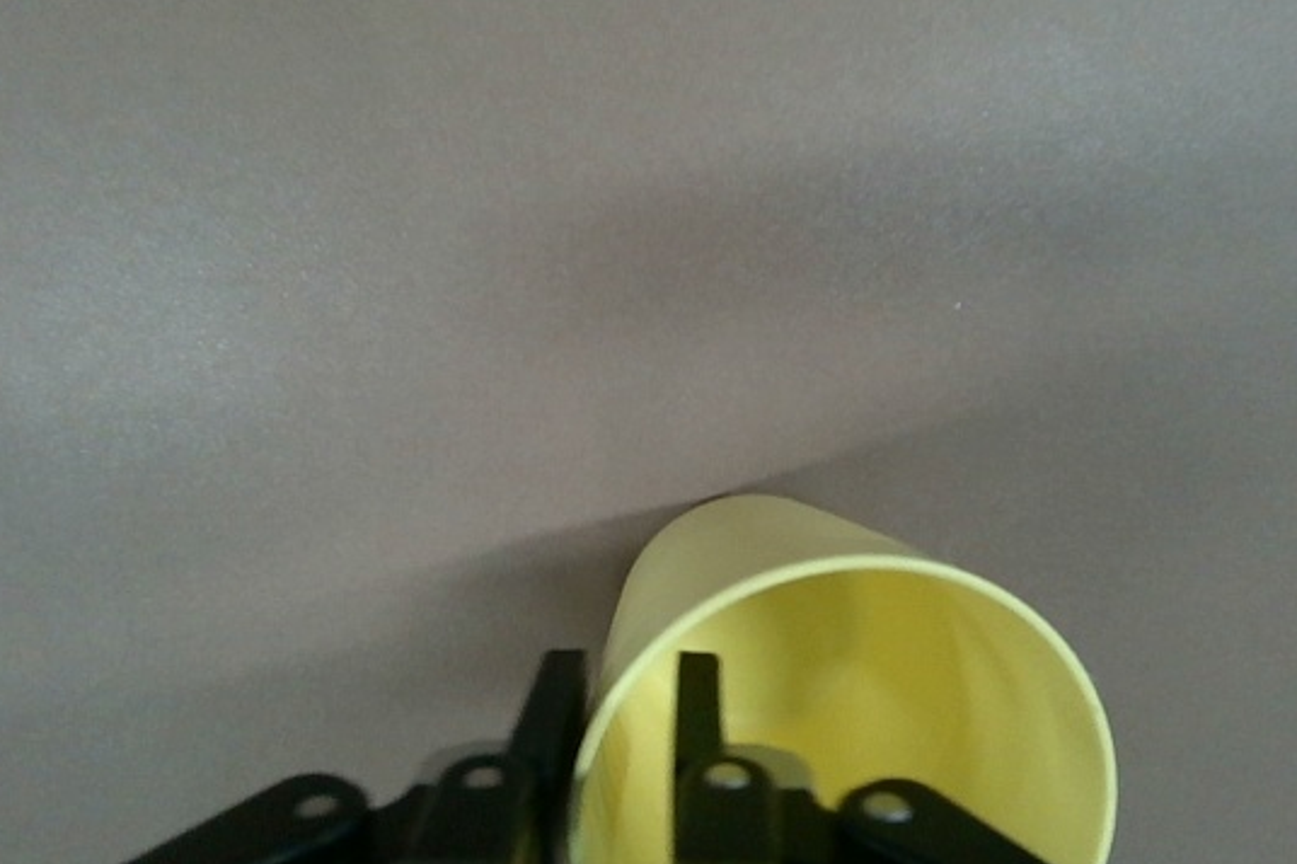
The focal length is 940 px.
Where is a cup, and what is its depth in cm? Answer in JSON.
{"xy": [877, 664], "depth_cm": 19.0}
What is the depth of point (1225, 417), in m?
0.214
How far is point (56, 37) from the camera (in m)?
0.180
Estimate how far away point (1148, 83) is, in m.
0.203
